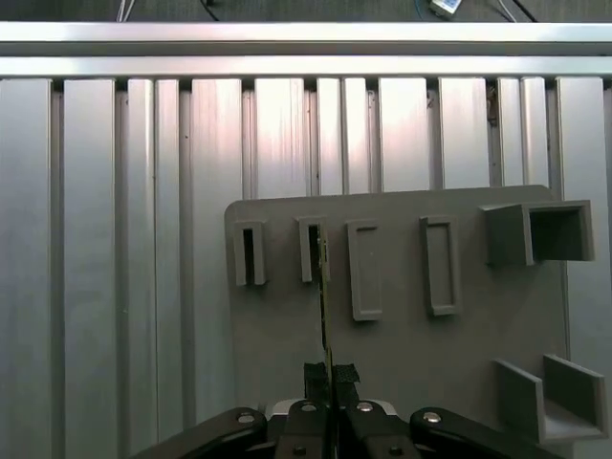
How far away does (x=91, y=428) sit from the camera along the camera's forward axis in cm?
22.9

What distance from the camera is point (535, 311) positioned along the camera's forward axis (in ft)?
0.771

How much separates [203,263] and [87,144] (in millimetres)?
105

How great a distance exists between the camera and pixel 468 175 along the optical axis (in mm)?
243

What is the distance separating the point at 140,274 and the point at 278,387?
11.0 cm

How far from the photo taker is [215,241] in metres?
0.236

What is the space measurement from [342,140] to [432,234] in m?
0.082

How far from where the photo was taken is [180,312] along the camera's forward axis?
0.235 metres

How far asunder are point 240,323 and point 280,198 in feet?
0.261

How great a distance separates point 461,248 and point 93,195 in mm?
231

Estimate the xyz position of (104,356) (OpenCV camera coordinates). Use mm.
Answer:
(-123, 75, 231)

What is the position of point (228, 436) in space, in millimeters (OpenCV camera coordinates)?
(-19, 51, 94)

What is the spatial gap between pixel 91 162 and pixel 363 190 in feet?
0.565

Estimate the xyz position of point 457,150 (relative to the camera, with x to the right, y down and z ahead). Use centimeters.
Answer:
(9.9, -5.5, 24.4)

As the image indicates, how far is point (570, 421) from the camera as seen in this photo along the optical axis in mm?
207

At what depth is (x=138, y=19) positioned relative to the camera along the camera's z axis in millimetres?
1079

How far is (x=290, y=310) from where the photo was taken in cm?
22.9

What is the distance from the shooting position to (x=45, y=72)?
0.235m
